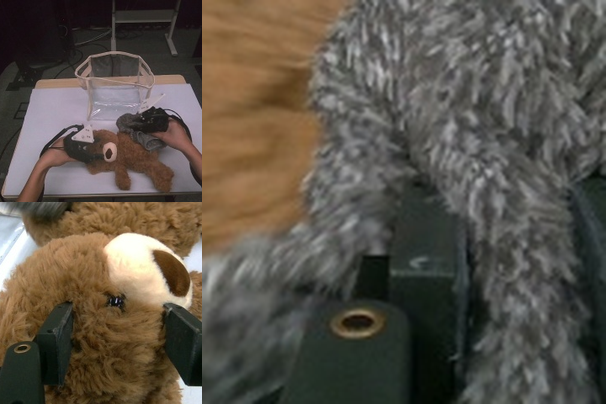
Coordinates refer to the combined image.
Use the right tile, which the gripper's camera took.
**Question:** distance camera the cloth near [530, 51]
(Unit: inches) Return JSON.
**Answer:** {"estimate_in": 3.9}

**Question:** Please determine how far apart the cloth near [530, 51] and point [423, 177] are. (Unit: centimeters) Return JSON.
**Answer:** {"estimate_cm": 2.6}

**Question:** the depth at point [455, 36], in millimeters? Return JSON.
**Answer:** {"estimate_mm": 105}

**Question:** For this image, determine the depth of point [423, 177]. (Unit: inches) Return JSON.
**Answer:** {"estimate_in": 3.8}

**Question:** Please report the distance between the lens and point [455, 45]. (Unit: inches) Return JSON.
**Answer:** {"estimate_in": 4.1}

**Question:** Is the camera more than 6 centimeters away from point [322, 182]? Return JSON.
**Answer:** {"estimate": true}

